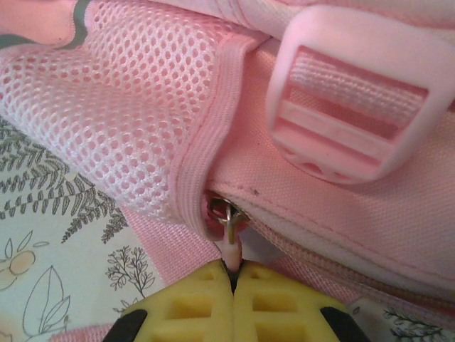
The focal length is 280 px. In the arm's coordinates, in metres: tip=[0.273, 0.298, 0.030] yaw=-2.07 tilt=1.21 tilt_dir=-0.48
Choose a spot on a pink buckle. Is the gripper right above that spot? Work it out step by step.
Pink buckle: pixel (355, 107)
Going straight down, the gripper lands at: (233, 276)
Offset right in the picture ~ 0.027 m
Offset up in the picture ~ 0.008 m
Picture right, in the arm's axes = (cos(yaw), sin(yaw)) = (cos(-2.07), sin(-2.07)) = (-0.479, -0.878)
Picture up, in the arm's axes = (-sin(yaw), cos(yaw)) = (0.878, -0.479)
Move = offset right * picture right + offset up * picture up = 0.027 * (-0.479, -0.878) + 0.008 * (0.878, -0.479) = (-0.006, -0.028) m
New position = tip + move = (0.273, 0.298) + (-0.006, -0.028) = (0.267, 0.270) m
Distance to move = sqrt((-0.006)**2 + (-0.028)**2) = 0.029 m
Lined up (within 0.02 m)? 0.029 >= 0.02, so no
